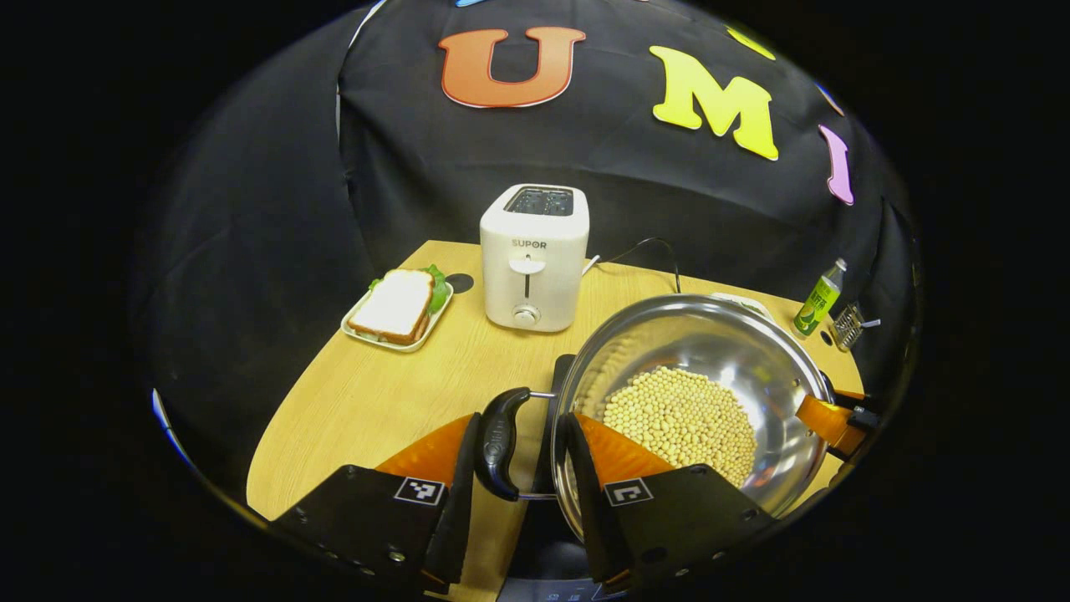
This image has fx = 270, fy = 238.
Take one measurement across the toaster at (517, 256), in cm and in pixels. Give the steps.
True size ≈ 11.1 cm
Opposite edges: (481, 253), (584, 262)
Apparent size = √((584 - 481)² + (262 - 253)²) = 103 px
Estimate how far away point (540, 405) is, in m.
0.256
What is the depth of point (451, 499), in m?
0.062
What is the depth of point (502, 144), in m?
0.449
